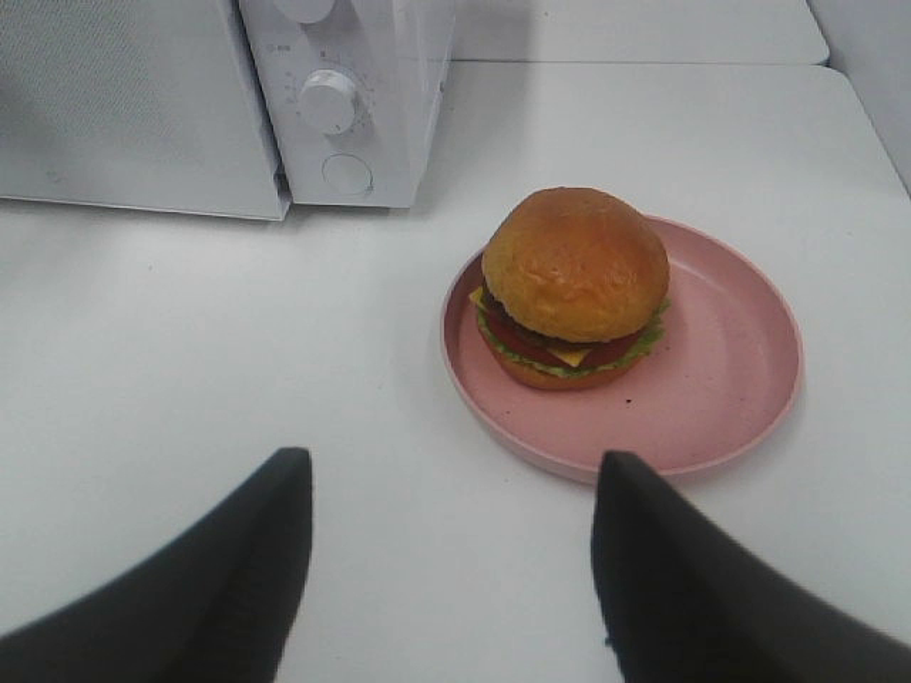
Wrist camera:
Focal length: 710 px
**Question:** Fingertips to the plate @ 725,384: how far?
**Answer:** 324 millimetres

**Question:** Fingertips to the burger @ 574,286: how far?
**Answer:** 253 millimetres

